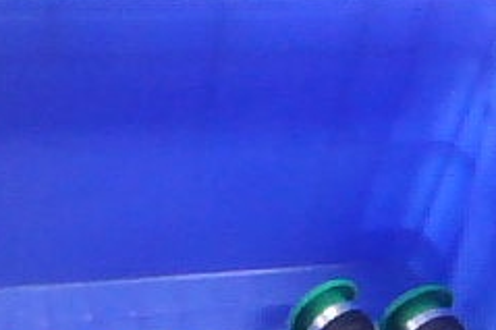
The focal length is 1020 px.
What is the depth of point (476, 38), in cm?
45.6
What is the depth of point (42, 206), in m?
0.467
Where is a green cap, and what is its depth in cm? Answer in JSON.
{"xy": [341, 291], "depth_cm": 47.1}
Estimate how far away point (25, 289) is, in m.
0.494
